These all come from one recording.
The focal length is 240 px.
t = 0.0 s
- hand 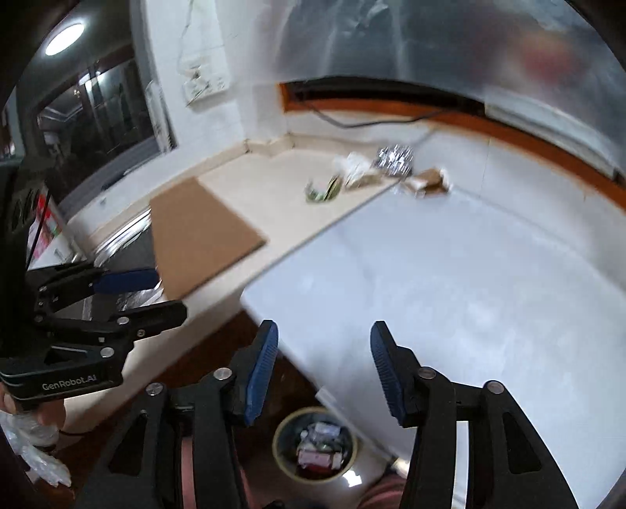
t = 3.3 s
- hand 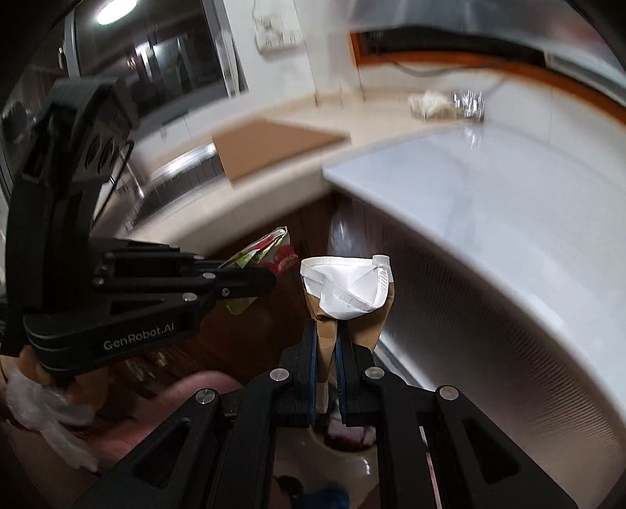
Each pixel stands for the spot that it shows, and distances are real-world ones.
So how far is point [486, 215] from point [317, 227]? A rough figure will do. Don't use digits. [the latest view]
two hundred forty millimetres
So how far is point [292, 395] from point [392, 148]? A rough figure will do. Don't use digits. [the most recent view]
three hundred forty-five millimetres
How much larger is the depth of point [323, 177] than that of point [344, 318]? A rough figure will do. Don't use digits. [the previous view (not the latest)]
two hundred forty-four millimetres
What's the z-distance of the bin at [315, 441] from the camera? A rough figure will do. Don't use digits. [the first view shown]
six hundred sixty-eight millimetres
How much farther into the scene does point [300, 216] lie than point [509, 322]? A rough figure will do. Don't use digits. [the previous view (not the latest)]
one hundred ninety-four millimetres
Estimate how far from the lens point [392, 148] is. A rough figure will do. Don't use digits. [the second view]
three hundred fifteen millimetres
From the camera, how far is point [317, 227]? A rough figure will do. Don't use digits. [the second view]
three hundred sixty-four millimetres
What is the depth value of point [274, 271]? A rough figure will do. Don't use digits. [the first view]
three hundred twenty-one millimetres
